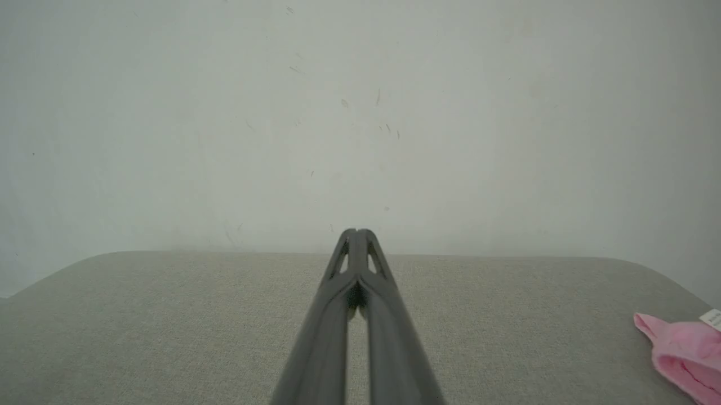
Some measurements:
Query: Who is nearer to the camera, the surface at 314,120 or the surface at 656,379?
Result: The surface at 656,379.
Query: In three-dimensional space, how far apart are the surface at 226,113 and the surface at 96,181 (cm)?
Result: 43.8 centimeters.
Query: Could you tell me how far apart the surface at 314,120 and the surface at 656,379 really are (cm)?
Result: 56.5 centimeters.
